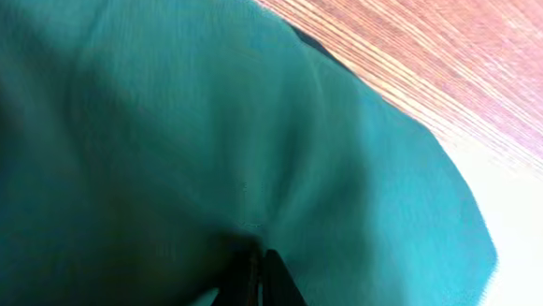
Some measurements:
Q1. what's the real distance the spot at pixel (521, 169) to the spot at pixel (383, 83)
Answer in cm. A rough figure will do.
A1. 14 cm

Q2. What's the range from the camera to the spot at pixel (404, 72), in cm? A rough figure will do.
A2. 18 cm

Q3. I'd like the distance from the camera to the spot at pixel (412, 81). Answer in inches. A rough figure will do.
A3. 7 in

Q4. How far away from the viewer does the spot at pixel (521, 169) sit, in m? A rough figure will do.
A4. 0.23 m

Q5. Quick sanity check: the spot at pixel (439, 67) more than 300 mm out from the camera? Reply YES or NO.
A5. NO

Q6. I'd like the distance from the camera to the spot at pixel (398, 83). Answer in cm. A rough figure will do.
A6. 19 cm

